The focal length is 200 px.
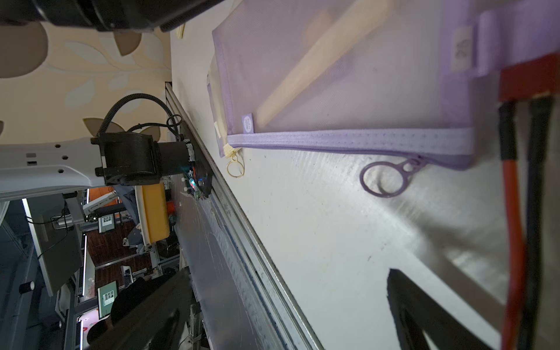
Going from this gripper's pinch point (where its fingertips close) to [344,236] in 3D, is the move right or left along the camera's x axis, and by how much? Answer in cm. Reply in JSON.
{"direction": "right", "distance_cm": 4.3}

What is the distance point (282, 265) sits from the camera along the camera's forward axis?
21.5 centimetres

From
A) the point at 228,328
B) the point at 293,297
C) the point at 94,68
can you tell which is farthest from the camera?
the point at 94,68

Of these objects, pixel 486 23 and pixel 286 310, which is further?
pixel 286 310

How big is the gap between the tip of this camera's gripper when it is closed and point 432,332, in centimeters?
5.8

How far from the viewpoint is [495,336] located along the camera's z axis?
0.286 ft

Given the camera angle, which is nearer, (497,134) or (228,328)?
(497,134)

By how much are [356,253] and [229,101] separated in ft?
0.699

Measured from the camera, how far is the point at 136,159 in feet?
1.134

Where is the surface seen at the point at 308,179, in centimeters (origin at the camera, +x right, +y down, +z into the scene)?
(2.0, 0.6, 16.2)

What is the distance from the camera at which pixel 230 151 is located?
0.887 ft

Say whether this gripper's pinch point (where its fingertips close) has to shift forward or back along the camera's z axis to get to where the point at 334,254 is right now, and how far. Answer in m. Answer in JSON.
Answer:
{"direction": "forward", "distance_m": 0.058}

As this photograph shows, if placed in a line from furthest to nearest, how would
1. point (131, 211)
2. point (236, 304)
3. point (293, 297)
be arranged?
point (131, 211) > point (236, 304) > point (293, 297)

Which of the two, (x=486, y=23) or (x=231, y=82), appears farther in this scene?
(x=231, y=82)

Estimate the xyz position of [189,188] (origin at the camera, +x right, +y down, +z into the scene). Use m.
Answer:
(-0.211, 0.034, 0.434)

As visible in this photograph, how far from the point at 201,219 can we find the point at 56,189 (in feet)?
0.774

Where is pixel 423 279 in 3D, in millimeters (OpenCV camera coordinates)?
(75, 55, 106)

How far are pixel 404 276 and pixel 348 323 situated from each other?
0.307ft

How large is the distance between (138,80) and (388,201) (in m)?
0.741

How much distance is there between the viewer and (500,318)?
3.33 inches

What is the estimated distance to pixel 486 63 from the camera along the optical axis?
0.076 metres

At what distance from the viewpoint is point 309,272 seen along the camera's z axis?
0.595ft

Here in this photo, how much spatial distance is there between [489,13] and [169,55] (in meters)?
0.728

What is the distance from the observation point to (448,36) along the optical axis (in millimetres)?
83

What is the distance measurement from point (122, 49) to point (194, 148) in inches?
15.03

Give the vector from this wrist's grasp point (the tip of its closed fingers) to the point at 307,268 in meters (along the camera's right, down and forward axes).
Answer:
(0.021, 0.034, 0.087)

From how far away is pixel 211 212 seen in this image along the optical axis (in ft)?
1.250
